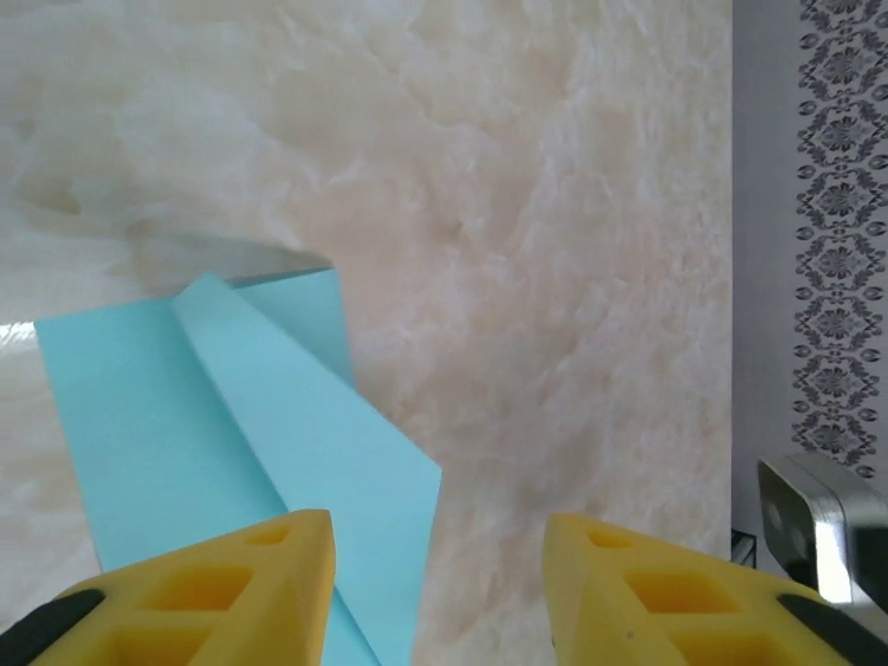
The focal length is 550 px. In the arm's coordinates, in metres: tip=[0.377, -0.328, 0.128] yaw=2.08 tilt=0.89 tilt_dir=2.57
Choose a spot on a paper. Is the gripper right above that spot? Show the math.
Paper: at (171, 477)
Where the gripper would land: (175, 427)
Error right in the image ~ -0.002 m
Error up in the image ~ -0.016 m
Image right, in the arm's axes = (cos(yaw), sin(yaw)) = (cos(2.08), sin(2.08)) = (-0.487, 0.873)
Image up, in the arm's axes = (-sin(yaw), cos(yaw)) = (-0.873, -0.487)
Move = error right * image right + error up * image up = -0.002 * (-0.487, 0.873) + (-0.016) * (-0.873, -0.487) = (0.015, 0.006) m
Goal = tip + move = (0.377, -0.328) + (0.015, 0.006) = (0.392, -0.322) m
Distance to move = sqrt(0.015**2 + 0.006**2) = 0.016 m
Lined up (within 0.02 m)? 0.016 < 0.02, so yes
